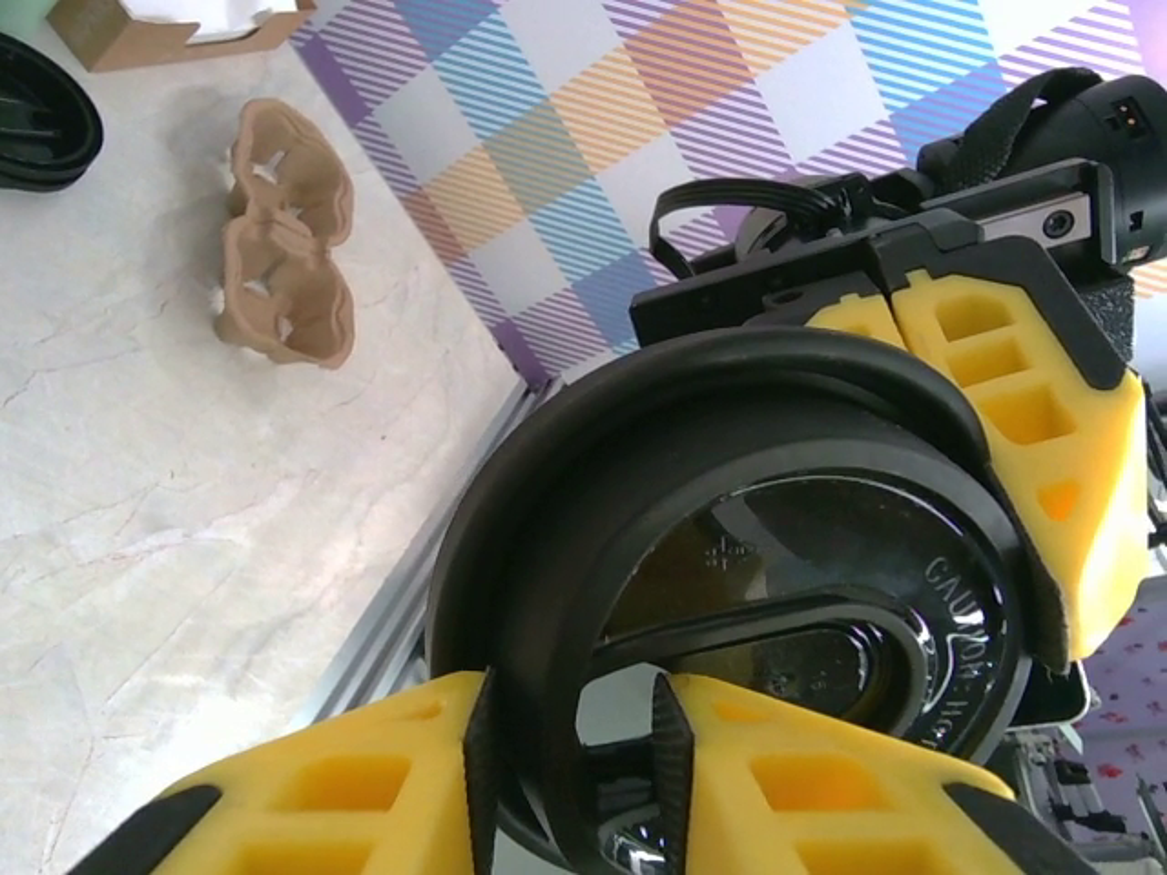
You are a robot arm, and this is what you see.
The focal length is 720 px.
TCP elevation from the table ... 36 cm
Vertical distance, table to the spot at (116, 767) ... 0 cm
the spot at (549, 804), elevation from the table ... 36 cm
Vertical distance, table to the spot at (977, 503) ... 41 cm
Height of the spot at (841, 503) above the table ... 40 cm
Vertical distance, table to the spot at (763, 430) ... 40 cm
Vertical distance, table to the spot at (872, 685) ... 39 cm
